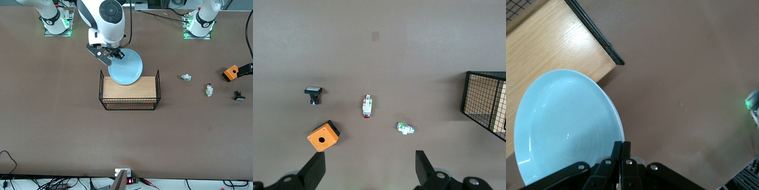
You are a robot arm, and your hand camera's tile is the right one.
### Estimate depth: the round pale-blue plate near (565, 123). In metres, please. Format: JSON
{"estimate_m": 0.201}

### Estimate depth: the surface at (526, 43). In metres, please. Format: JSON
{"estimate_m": 0.243}

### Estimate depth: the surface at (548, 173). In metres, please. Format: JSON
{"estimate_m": 0.204}

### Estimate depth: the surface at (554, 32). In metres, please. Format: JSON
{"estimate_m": 0.247}

